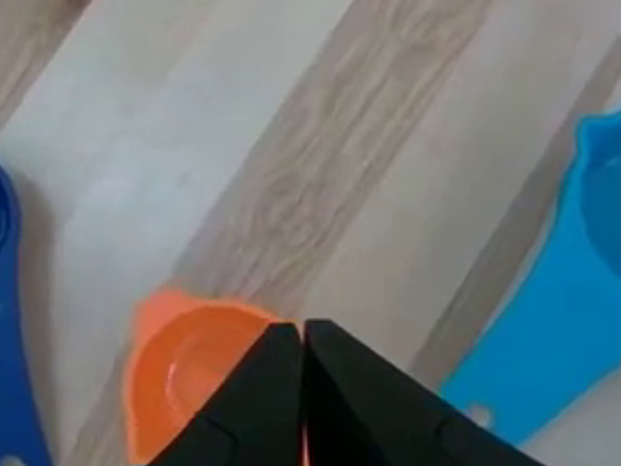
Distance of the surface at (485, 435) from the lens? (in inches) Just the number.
2.8
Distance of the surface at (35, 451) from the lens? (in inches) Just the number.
10.0
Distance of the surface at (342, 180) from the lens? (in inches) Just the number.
11.0
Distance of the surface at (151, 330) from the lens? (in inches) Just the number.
9.2
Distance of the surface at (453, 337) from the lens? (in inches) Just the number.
10.7
